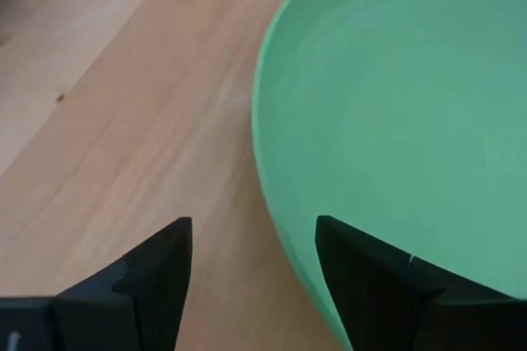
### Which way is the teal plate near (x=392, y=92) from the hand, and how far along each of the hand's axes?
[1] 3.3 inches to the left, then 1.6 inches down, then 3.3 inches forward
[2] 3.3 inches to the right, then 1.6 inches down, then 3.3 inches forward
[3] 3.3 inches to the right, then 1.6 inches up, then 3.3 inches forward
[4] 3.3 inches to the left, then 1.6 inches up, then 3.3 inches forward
3

